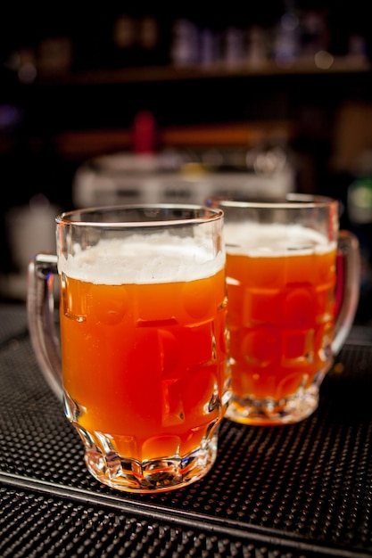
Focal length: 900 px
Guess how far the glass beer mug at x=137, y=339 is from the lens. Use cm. 43.9 cm.
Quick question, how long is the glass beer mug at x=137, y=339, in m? 0.144 m.
